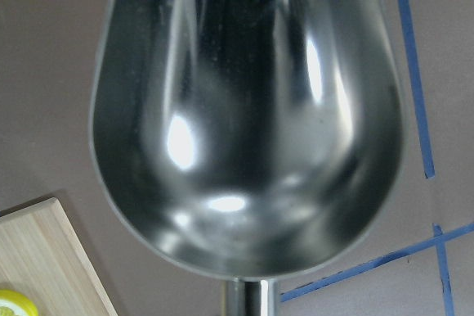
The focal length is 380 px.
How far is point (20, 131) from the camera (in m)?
0.31
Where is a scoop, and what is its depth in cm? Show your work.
Pixel: (248, 119)
Edges: (110, 196), (386, 196)
Size in pixels = 386 − 110 = 276 px
Physical size ≈ 8.4 cm
Distance from the camera = focal length × physical size / size in pixels = 380 × 8.4 / 276 = 11.6 cm
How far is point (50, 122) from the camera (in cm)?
31.2
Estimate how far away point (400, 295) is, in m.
0.41
